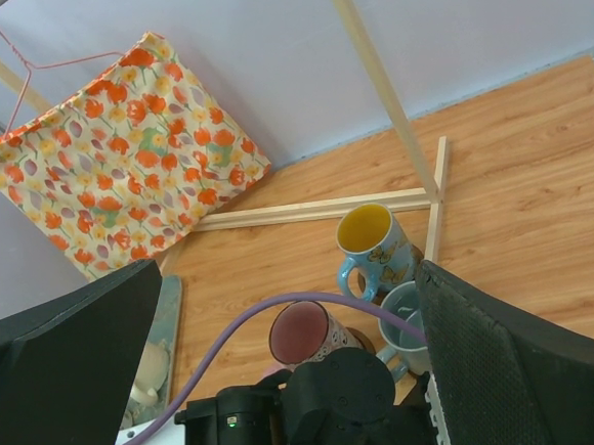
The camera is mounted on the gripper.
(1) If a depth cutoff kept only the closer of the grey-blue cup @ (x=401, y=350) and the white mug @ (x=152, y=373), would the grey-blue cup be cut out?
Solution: no
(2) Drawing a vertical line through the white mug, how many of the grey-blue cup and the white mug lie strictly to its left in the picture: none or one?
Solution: none
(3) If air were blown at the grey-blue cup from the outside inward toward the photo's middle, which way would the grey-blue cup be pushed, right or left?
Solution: left
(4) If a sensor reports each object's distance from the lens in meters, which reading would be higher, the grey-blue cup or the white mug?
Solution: the white mug
